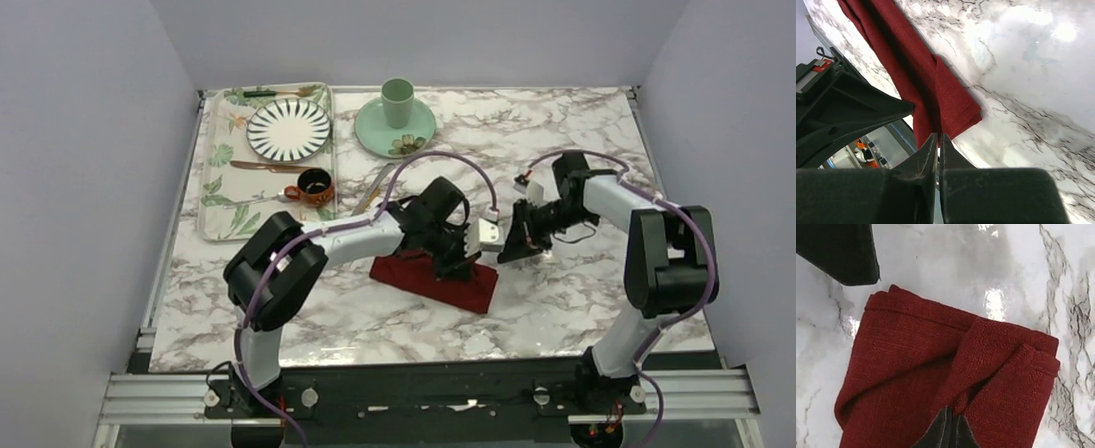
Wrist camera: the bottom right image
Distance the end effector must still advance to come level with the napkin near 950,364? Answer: 4.3 centimetres in the pointing direction.
